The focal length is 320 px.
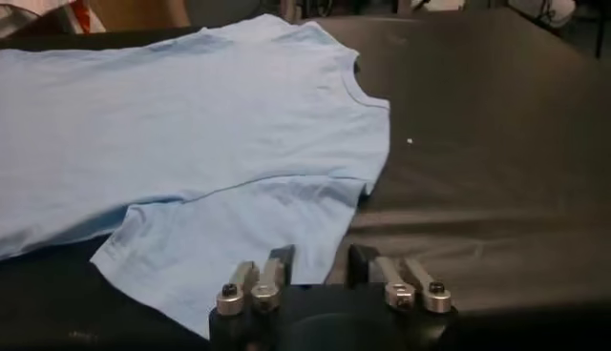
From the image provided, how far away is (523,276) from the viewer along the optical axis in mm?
201

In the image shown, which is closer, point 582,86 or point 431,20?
point 582,86

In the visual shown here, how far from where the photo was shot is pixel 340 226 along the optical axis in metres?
0.25

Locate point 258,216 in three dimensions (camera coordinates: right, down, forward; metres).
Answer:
(-0.041, 0.030, 0.264)

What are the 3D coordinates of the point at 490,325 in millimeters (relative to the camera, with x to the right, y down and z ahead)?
(110, 87, 188)

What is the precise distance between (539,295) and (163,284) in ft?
0.80

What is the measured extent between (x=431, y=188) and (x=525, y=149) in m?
0.10

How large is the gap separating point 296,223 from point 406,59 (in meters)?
0.26

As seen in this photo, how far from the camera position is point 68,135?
1.063ft

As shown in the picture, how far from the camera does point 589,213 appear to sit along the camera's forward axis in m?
0.23

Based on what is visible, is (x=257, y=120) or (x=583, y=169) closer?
(x=583, y=169)

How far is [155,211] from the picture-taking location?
273 millimetres

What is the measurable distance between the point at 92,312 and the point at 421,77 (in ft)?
1.23

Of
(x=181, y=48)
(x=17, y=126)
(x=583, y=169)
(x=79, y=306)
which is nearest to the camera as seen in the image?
(x=79, y=306)

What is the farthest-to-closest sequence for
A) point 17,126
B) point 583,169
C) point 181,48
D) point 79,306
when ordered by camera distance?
point 181,48 > point 17,126 > point 583,169 > point 79,306

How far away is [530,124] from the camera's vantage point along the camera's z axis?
29.9 cm

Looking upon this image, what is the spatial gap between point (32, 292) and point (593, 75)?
1.832ft

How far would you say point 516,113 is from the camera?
1.020 ft

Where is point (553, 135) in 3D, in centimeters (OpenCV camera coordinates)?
(22.7, -4.1, 28.6)

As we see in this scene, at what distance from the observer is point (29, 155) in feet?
0.99

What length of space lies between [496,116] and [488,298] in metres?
0.19

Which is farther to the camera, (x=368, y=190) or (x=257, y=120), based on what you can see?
(x=257, y=120)

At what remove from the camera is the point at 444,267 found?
0.21 metres
